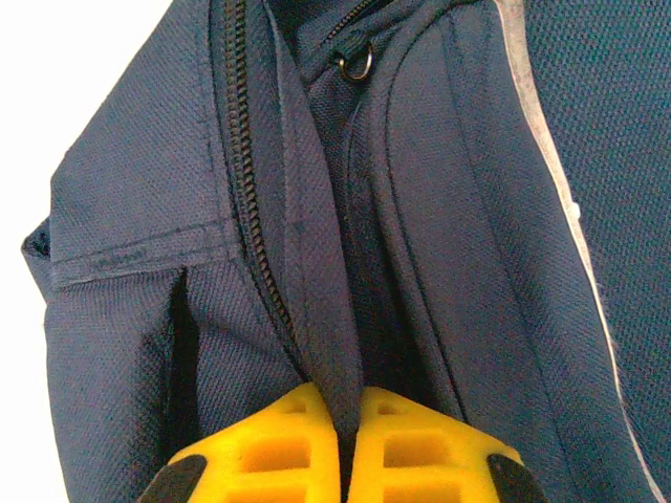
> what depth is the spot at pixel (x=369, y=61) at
10.7 cm
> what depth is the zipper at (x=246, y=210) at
8.3 cm
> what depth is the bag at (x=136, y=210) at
9.0 cm
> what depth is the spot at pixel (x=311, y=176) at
8.4 cm
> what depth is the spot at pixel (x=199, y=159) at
8.5 cm
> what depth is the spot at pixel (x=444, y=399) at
10.5 cm
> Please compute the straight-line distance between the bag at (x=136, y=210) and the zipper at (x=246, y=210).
2.7 cm
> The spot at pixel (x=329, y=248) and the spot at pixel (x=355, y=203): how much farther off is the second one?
2.4 cm
